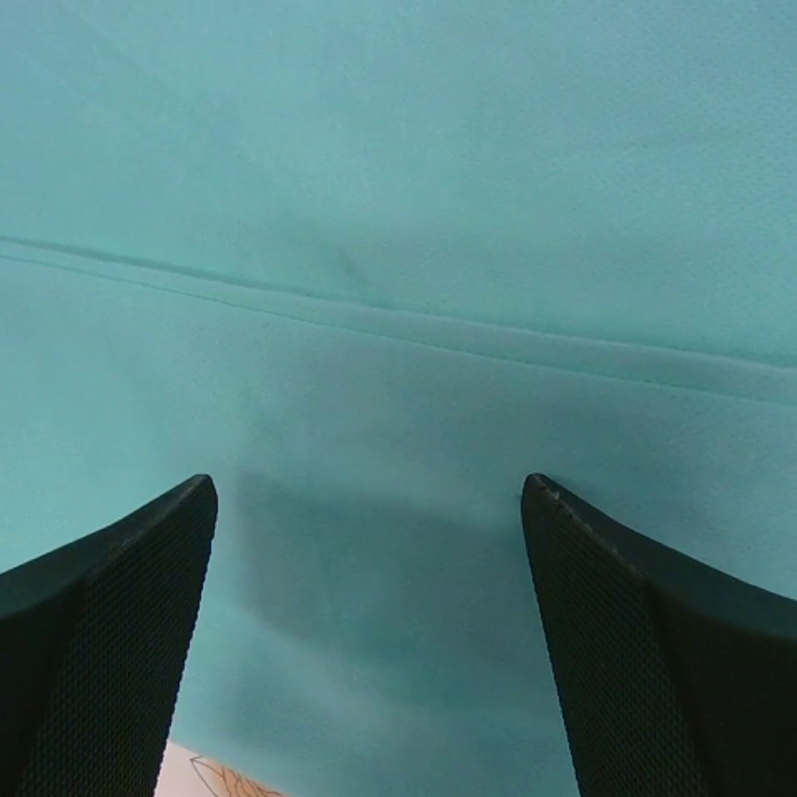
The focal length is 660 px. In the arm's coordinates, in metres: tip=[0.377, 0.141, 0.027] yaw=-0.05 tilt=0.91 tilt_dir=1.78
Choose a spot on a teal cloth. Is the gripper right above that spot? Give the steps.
Teal cloth: pixel (363, 262)
Going straight down, the gripper lands at: (388, 482)
Gap right in the image ≈ -0.007 m
Gap up in the image ≈ 0.056 m
Image right, in the arm's axes = (cos(yaw), sin(yaw)) = (cos(-0.05), sin(-0.05)) = (0.999, -0.050)
Image up, in the arm's axes = (-sin(yaw), cos(yaw)) = (0.050, 0.999)
Move = gap right × image right + gap up × image up = -0.007 × (0.999, -0.050) + 0.056 × (0.050, 0.999) = (-0.004, 0.056) m
Target = tip + move = (0.377, 0.141) + (-0.004, 0.056) = (0.373, 0.197) m
Distance to move = √((-0.004)² + 0.056²) = 0.056 m
Lined up (within 0.02 m)? 0.056 ≥ 0.02, so no
